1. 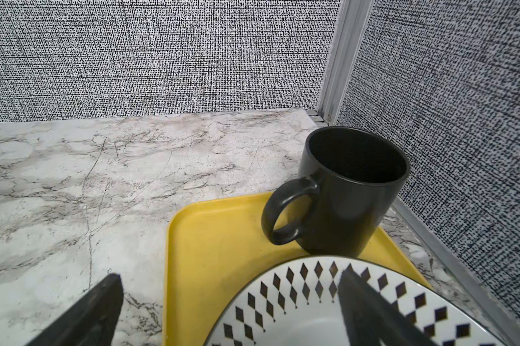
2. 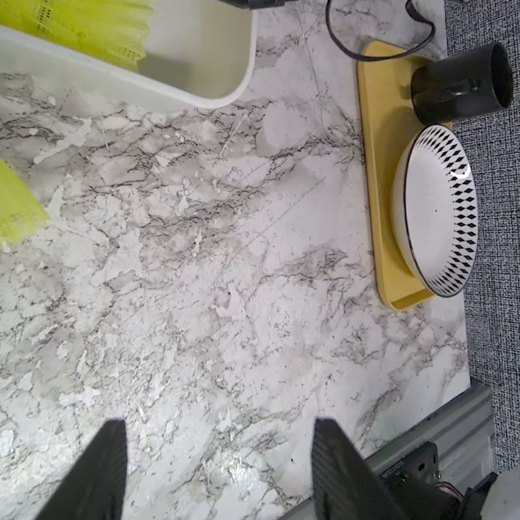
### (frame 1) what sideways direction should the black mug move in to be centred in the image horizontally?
Left

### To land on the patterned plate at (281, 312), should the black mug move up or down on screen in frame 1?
Down

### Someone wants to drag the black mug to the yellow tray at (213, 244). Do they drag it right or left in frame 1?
Left

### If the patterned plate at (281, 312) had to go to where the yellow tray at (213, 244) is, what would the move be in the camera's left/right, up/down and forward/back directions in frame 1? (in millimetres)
Left 56 mm, up 28 mm, forward 59 mm

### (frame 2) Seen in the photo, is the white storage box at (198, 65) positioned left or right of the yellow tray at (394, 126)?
Left

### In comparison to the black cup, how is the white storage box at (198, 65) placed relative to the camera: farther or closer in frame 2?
Closer

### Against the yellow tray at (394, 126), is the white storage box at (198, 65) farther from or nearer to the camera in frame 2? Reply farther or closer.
Closer

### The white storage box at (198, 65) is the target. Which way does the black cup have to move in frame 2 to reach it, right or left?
Left

